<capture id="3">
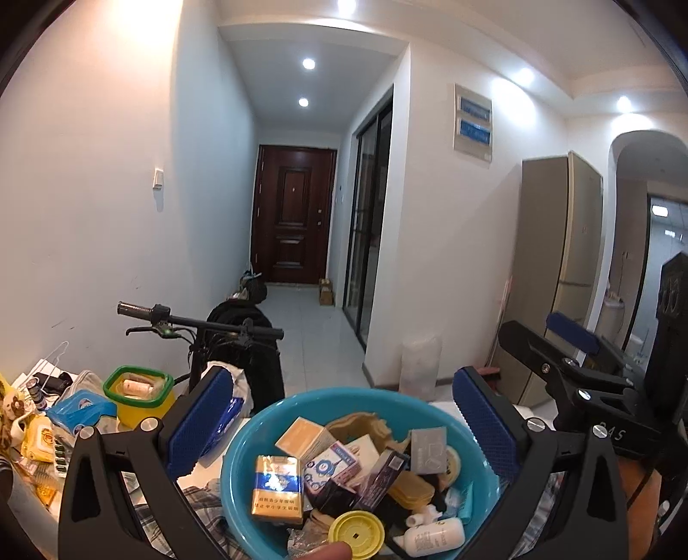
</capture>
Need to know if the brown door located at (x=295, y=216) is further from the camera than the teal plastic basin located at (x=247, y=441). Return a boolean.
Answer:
True
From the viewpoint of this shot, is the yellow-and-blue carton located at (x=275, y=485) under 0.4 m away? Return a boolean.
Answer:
True
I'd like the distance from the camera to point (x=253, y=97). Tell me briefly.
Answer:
Maybe 2.23 m.
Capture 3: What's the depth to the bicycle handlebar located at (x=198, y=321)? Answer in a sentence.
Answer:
I'd estimate 0.63 m.
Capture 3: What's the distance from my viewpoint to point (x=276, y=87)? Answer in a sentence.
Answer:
I'd estimate 2.05 m.
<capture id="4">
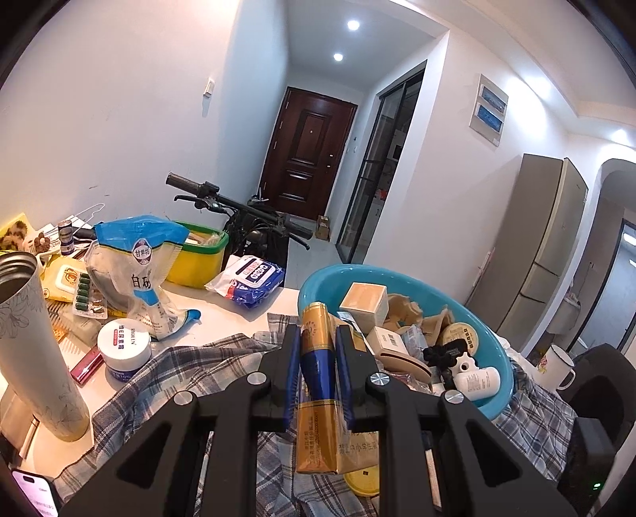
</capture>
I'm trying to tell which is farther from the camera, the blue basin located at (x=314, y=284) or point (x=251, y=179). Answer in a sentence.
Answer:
I'd go with point (x=251, y=179).
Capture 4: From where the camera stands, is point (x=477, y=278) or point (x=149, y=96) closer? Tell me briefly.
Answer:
Point (x=149, y=96), by the look of it.
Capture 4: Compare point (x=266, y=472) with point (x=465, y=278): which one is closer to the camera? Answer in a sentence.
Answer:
Point (x=266, y=472) is closest.
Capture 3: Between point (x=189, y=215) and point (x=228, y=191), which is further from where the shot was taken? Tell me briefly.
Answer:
Looks like point (x=228, y=191).
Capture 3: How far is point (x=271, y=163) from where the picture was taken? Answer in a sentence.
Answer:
It's roughly 3.53 m from the lens.
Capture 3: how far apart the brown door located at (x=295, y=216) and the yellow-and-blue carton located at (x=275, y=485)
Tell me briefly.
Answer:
Just about 3.89 m.
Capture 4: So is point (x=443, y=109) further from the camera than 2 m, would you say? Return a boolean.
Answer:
False
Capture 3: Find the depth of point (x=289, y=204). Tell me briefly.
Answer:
Somewhere near 3.76 m.
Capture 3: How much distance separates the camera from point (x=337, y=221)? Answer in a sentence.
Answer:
It's roughly 3.56 m from the lens.
